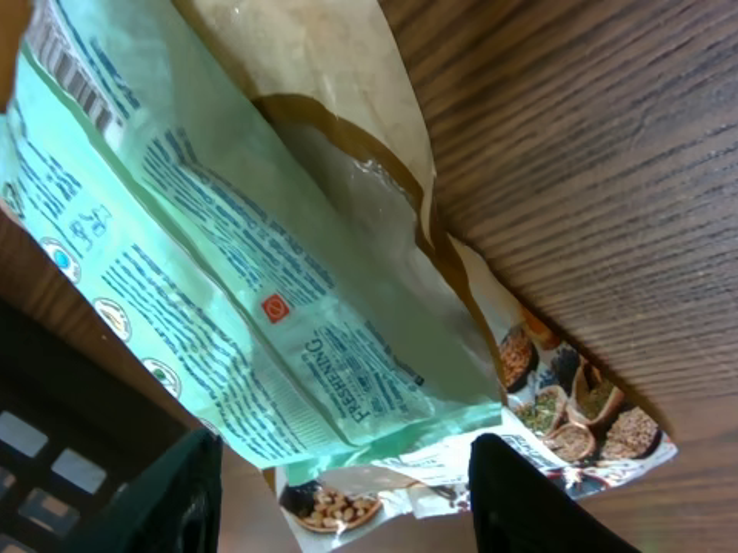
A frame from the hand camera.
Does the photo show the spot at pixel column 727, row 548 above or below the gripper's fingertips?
below

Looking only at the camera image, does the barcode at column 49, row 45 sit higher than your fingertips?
yes

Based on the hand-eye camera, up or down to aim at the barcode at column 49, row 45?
up

